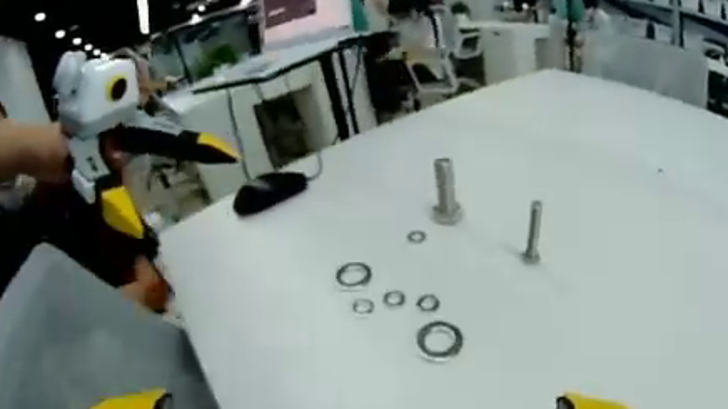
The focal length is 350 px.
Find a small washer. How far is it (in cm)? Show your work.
Pixel: (438, 329)
Endpoints: (416, 340), (463, 340)
Apparent size = 463 - 416 = 47 px
Physical size ≈ 3.5 cm
Depth = focal length × physical size / apparent size = 350 × 3.5 / 47 = 26.1 cm
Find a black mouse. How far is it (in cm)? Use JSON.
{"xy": [274, 187], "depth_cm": 47.8}
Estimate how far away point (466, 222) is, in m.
0.357
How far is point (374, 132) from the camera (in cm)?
63.7
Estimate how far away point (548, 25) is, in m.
2.508
